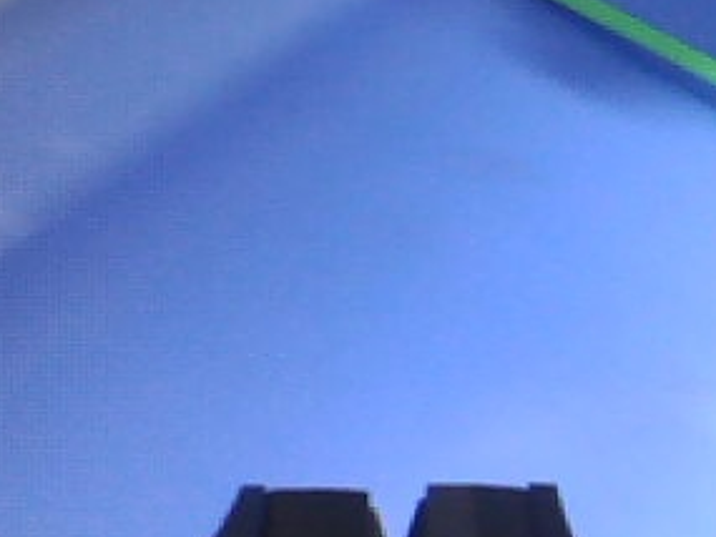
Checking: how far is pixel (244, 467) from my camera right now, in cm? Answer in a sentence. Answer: Pixel (244, 467) lies at roughly 19.8 centimeters from the camera.
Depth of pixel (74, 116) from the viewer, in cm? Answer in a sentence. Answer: Seen from the camera, pixel (74, 116) lies at a depth of 24.1 centimeters.
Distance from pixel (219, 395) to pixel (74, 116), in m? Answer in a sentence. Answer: Measured point to point, pixel (74, 116) and pixel (219, 395) are 0.069 meters apart.
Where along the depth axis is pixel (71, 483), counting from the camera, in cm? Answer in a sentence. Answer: Along the camera's viewing axis, pixel (71, 483) is 19.6 centimeters out.
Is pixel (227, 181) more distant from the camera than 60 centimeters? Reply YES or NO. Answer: NO
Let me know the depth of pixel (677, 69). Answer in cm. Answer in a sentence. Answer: The depth of pixel (677, 69) is 26.1 centimeters.
